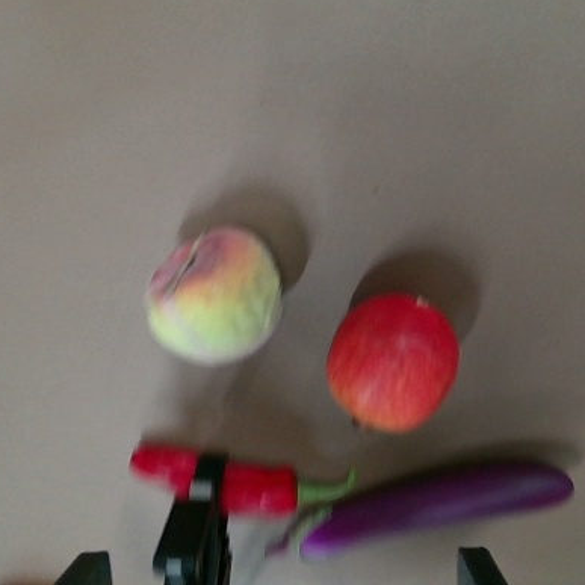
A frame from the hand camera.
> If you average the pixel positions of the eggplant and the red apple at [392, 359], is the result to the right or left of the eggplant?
Left.
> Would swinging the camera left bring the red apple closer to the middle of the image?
No.
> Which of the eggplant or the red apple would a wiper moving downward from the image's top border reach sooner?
The red apple.
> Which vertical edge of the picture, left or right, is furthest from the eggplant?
Left.
